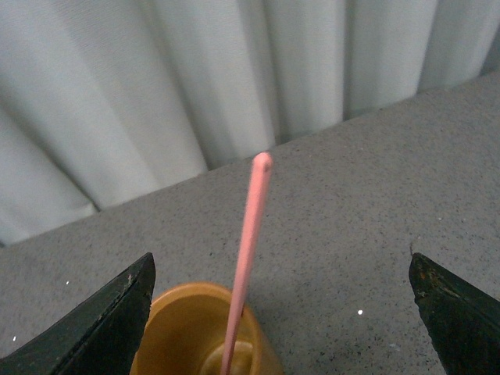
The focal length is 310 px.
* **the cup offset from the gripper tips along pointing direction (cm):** 6
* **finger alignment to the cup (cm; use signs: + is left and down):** [+5, +12]
